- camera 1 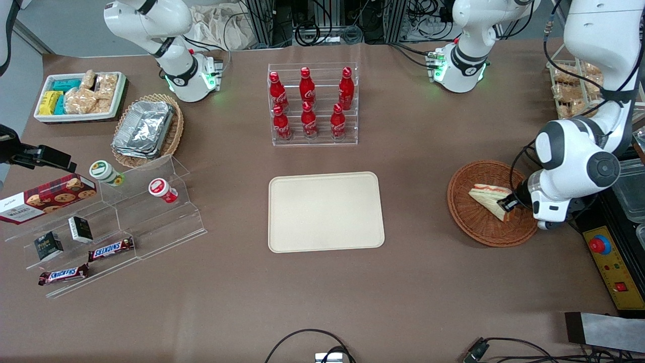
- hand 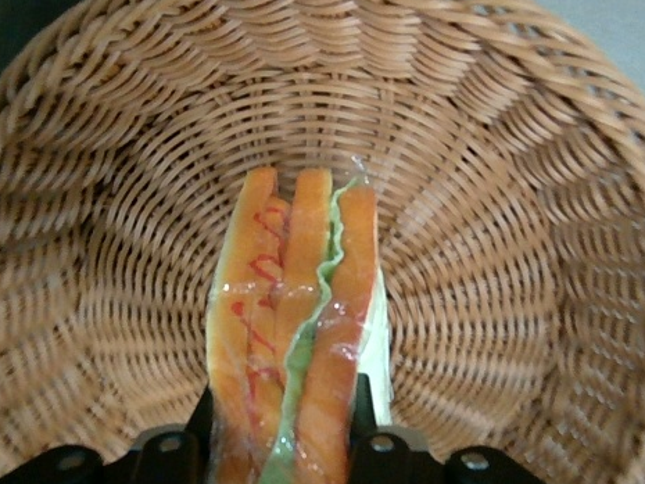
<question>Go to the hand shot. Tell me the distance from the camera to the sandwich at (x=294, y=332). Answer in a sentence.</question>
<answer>Looking through the camera, the sandwich at (x=294, y=332) is about 15 centimeters away.</answer>
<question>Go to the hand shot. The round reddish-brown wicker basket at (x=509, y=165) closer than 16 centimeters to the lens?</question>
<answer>Nope.</answer>
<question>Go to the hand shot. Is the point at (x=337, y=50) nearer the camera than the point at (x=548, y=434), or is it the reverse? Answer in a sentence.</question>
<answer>Depth-wise, of the point at (x=337, y=50) and the point at (x=548, y=434), the nearer is the point at (x=337, y=50).</answer>
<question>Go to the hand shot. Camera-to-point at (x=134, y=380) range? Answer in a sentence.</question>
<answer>The point at (x=134, y=380) is at a depth of 26 centimeters.</answer>
